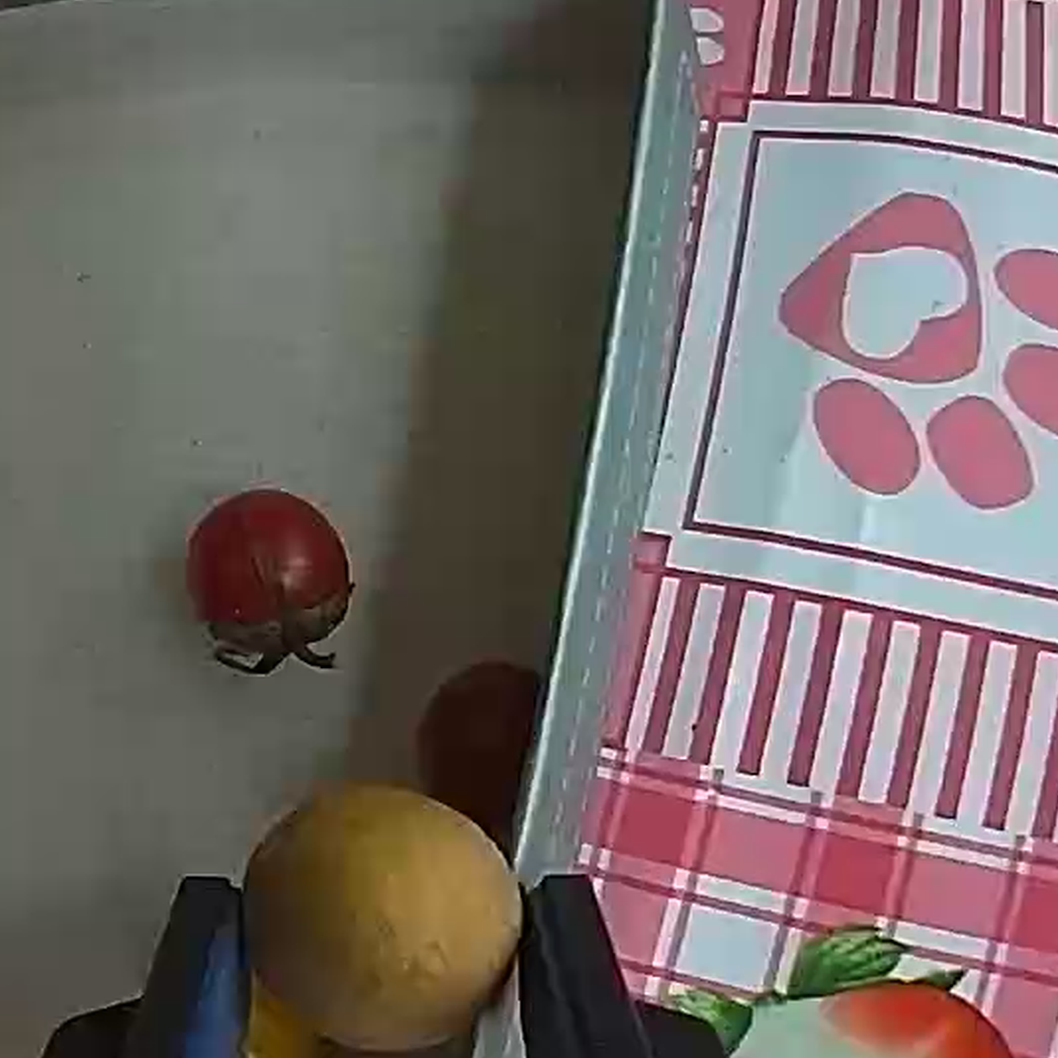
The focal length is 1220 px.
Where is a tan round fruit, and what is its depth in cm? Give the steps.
Pixel: (380, 912)
Opposite edges: (275, 826), (485, 1003)
Size in the image = √((485 - 275)² + (1003 - 826)²) = 275 px
Physical size ≈ 2.6 cm
Depth = focal length × physical size / size in the image = 1220 × 2.6 / 275 = 11.5 cm
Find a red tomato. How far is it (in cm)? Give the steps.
Pixel: (267, 564)
Opposite edges: (269, 487), (269, 671)
Size in the image = 671 - 487 = 184 px
Physical size ≈ 2.4 cm
Depth = focal length × physical size / size in the image = 1220 × 2.4 / 184 = 15.9 cm
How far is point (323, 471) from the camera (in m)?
0.177
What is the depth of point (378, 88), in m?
0.184
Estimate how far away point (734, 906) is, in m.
0.146
